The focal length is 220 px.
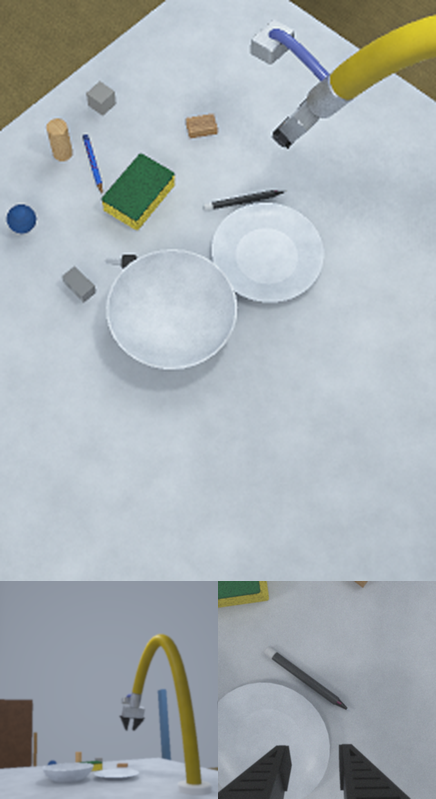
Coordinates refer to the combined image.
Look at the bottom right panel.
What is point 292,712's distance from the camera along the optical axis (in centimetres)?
28.1

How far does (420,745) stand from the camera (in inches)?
11.03

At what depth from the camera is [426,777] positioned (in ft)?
0.933

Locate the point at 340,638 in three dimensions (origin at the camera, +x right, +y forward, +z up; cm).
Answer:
(1.6, 27.4, 6.4)

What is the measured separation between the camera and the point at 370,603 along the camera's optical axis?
26.6 centimetres

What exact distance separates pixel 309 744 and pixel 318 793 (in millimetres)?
73

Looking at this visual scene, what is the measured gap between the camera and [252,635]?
282mm

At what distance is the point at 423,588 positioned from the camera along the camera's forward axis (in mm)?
260

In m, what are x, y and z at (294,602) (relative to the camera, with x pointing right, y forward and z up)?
(-0.040, 0.273, 0.109)

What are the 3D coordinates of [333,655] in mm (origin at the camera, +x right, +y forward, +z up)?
(8, 277, 43)

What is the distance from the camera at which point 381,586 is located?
26.3 centimetres

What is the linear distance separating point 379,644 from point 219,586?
0.194 metres

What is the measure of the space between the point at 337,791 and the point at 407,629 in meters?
0.227

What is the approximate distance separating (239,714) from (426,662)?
24.6 centimetres

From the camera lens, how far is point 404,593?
26.2 cm
